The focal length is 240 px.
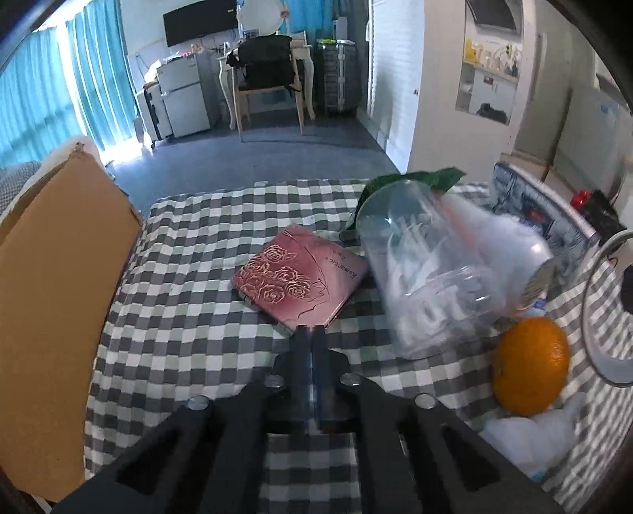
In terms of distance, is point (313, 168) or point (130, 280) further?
point (313, 168)

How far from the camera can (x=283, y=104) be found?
2.024 metres

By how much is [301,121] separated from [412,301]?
1.746m

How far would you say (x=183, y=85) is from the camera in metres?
1.450

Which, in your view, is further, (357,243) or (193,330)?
(357,243)

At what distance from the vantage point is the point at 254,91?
125.6cm

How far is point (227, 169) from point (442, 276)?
4.798 feet

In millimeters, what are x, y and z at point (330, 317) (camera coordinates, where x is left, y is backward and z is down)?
(-13, -136, 26)

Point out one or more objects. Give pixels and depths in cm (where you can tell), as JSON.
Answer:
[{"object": "clear bag", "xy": [542, 439]}, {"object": "orange", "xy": [532, 366]}, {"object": "pink rose-embossed notebook", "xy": [299, 274], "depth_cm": 15.2}, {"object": "clear plastic cup", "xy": [431, 269]}]

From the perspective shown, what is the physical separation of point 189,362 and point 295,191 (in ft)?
0.535

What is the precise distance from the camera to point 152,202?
1.196 meters

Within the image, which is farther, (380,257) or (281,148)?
(281,148)

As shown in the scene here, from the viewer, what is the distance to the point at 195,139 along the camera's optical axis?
1.762 meters

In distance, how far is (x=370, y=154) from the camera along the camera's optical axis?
1.336 meters

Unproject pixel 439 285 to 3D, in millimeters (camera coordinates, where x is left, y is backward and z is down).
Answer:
(-57, -94, 6)

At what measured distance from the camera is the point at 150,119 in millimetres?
1621

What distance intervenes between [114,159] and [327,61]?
255.6cm

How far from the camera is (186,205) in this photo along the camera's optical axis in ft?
0.670
